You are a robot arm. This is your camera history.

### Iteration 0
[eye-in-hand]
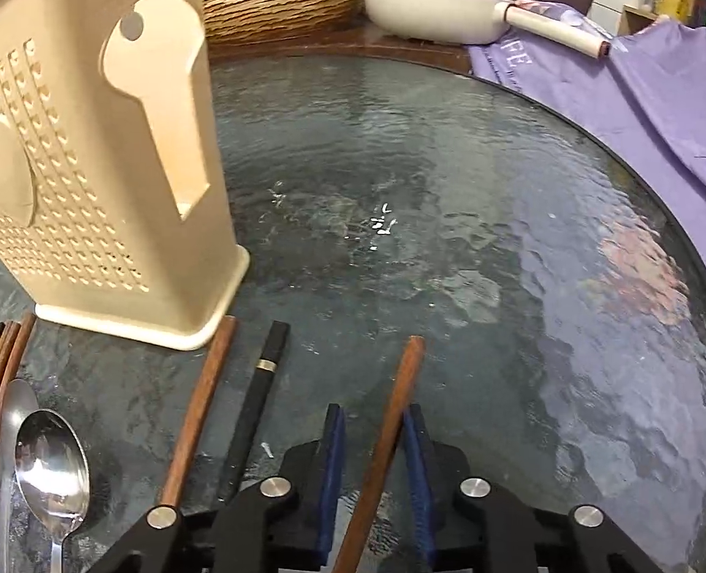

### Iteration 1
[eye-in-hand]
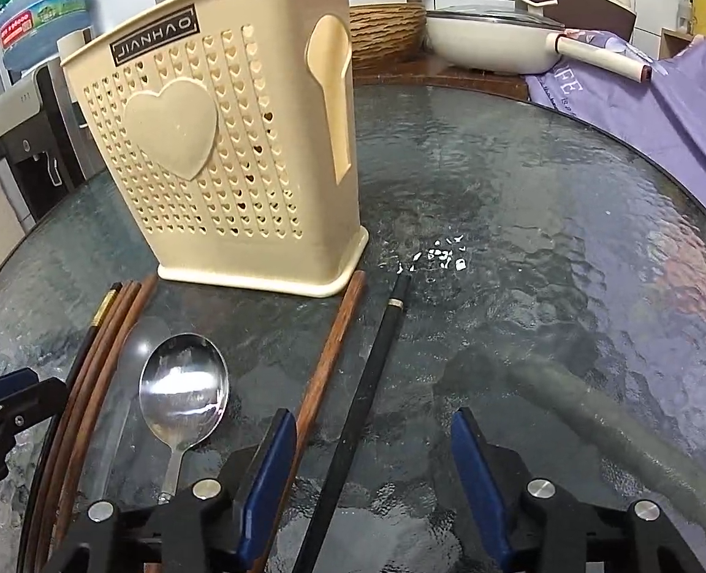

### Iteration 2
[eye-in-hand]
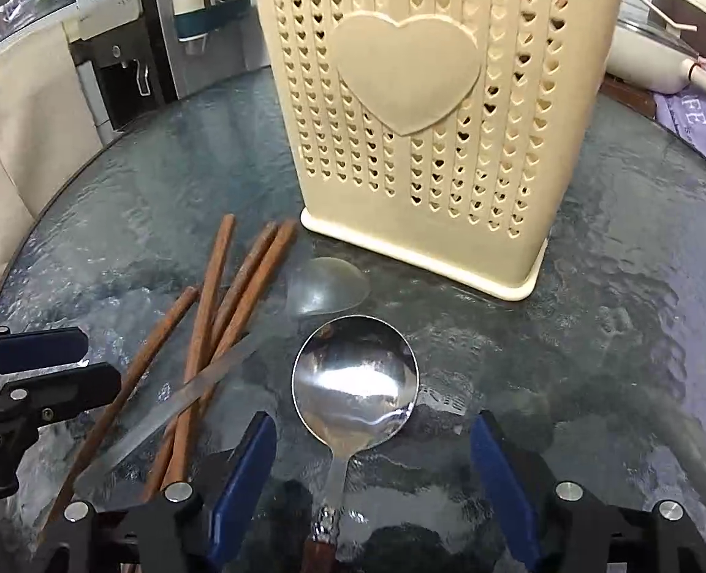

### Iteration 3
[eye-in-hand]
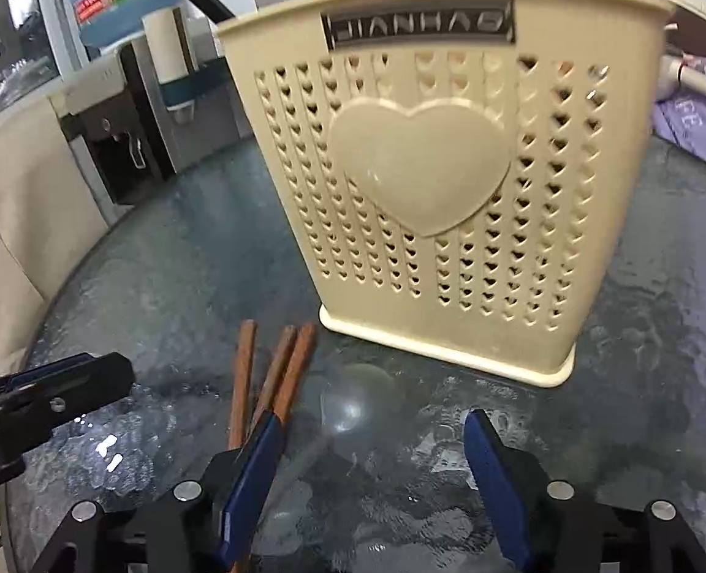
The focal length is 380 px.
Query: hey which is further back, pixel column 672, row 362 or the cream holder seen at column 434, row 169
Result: pixel column 672, row 362
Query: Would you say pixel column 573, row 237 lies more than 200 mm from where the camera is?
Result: no
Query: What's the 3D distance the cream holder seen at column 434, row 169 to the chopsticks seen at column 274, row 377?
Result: roughly 121 mm
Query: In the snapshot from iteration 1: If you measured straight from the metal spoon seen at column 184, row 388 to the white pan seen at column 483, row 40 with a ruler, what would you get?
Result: roughly 695 mm
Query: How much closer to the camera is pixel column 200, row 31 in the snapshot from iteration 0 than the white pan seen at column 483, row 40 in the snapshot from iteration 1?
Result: 439 mm
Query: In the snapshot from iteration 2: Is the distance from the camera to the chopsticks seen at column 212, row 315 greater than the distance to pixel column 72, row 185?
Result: no
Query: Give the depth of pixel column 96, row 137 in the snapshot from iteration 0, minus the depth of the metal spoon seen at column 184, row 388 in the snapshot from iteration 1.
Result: -61 mm
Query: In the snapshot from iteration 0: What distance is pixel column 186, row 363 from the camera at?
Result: roughly 147 mm
